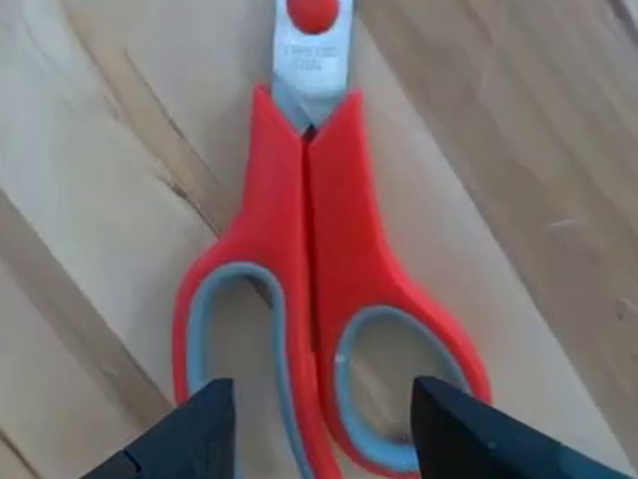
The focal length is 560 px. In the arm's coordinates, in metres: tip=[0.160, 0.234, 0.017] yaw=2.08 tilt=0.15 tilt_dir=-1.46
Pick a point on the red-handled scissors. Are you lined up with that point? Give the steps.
Red-handled scissors: at (306, 243)
Where the gripper would land: (338, 358)
Offset right in the image ≈ -0.008 m
Offset up in the image ≈ 0.026 m
Image right, in the arm's axes = (cos(yaw), sin(yaw)) = (cos(2.08), sin(2.08)) = (-0.487, 0.873)
Image up, in the arm's axes = (-sin(yaw), cos(yaw)) = (-0.873, -0.487)
Move = offset right * image right + offset up * image up = -0.008 * (-0.487, 0.873) + 0.026 * (-0.873, -0.487) = (-0.019, -0.020) m
Target = tip + move = (0.160, 0.234) + (-0.019, -0.020) = (0.141, 0.214) m
Length of the move = sqrt((-0.019)^2 + (-0.020)^2) = 0.028 m
Lined up (within 0.02 m)? 0.028 >= 0.02, so no
